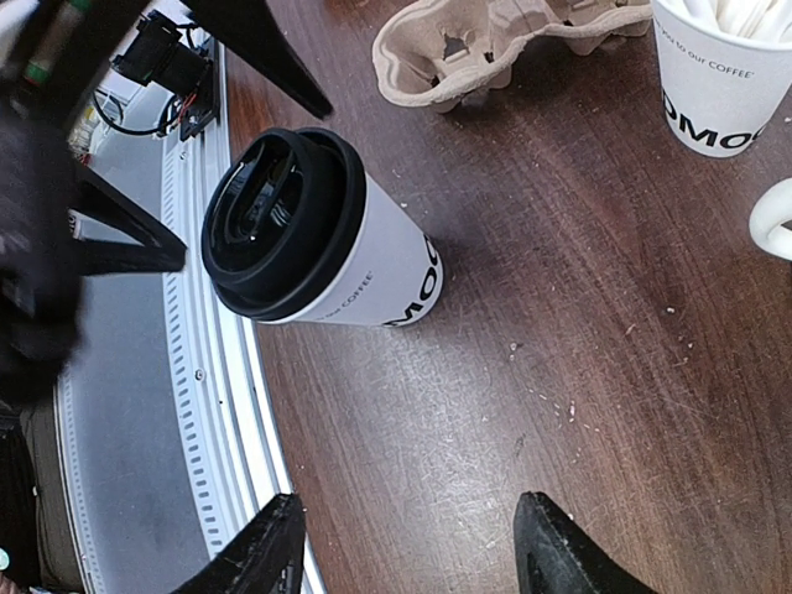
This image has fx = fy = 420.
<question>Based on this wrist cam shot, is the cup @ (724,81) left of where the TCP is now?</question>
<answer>no</answer>
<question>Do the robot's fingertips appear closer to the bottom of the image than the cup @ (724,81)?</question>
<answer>yes</answer>
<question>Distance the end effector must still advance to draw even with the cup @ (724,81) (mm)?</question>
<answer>88</answer>
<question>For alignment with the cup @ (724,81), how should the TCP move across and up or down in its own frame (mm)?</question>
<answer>right: 133 / up: 119</answer>
